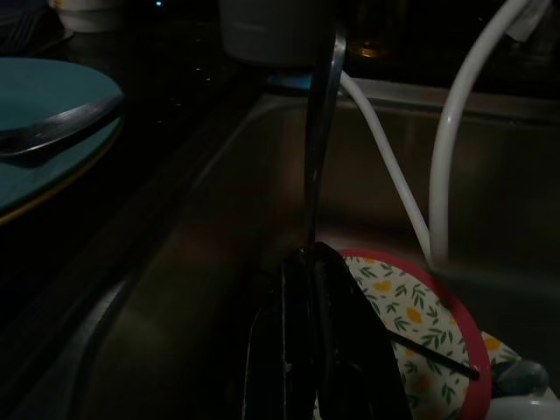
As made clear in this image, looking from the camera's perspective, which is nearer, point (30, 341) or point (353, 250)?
point (30, 341)

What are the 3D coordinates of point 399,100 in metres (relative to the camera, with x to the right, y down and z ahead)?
(0.116, -0.097, 0.340)

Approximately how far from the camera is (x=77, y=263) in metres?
0.152

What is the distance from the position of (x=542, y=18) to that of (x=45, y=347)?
0.426 meters

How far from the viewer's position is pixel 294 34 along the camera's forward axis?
0.318 m

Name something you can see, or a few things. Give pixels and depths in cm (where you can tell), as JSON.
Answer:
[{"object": "black chopstick", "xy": [429, 354], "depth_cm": 31.2}, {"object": "metal utensil", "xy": [323, 131]}]

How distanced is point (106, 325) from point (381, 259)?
0.306 meters

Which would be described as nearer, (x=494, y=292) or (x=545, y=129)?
(x=545, y=129)

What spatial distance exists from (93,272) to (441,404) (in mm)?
281

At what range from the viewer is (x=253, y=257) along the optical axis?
0.358m

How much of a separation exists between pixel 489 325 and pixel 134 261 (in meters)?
0.343

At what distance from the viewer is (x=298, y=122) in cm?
34.5

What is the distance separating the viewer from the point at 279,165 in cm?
35.1

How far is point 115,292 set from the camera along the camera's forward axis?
0.163 m

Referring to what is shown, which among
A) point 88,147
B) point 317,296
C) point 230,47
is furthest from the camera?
point 230,47

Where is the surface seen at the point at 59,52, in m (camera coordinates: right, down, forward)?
(-0.214, -0.145, 0.345)

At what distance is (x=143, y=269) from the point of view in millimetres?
180

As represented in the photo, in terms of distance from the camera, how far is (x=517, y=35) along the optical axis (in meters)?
0.320
